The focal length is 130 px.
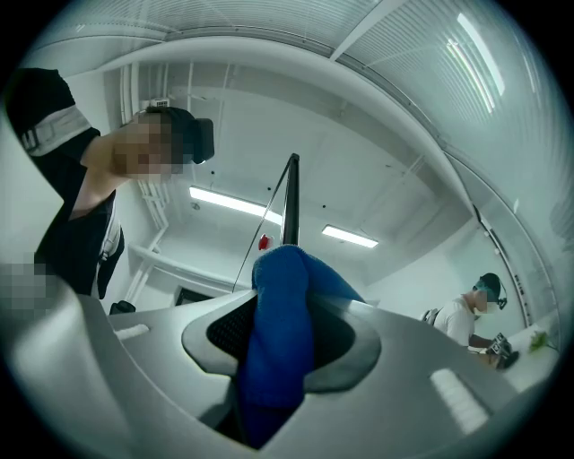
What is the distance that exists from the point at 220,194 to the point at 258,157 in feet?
2.368

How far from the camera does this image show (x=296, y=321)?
0.076m

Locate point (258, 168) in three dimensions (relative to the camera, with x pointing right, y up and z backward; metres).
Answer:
(-0.394, 0.808, -1.834)

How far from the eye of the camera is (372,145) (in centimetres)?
137.8

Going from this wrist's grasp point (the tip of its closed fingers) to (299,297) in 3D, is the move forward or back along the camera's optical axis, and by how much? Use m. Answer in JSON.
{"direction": "back", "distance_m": 0.022}

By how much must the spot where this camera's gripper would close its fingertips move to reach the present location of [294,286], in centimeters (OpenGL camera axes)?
(1.3, 1.1, 1.8)

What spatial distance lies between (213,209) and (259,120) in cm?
166.4

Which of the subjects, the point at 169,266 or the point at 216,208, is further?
the point at 216,208

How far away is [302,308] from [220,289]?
2.488 metres

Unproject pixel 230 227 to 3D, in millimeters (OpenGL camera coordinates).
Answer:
(-1127, -40, -2594)

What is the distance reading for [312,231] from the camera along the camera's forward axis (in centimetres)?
251.2

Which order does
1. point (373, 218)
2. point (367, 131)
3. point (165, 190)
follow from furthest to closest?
1. point (373, 218)
2. point (165, 190)
3. point (367, 131)

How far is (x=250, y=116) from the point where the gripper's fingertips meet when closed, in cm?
184.7

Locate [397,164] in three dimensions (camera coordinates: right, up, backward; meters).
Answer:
(1.547, 0.845, -1.464)

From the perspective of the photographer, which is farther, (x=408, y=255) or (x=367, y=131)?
(x=408, y=255)

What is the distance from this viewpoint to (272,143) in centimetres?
156.0

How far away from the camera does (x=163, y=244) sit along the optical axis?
1.872 m

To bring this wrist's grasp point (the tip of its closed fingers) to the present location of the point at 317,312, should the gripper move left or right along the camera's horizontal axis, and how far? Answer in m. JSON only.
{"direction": "right", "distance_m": 0.026}

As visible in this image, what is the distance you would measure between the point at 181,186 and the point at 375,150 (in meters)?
2.958

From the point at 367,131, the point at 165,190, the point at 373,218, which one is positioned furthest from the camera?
the point at 373,218

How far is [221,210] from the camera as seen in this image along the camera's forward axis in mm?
2282

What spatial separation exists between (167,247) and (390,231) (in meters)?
4.301

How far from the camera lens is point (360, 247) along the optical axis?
277.6 centimetres

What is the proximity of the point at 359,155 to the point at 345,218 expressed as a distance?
1.138 metres

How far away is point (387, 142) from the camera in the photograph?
129.8cm

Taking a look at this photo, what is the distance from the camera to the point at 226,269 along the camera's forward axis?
2166 mm

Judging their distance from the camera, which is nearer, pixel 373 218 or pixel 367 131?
pixel 367 131
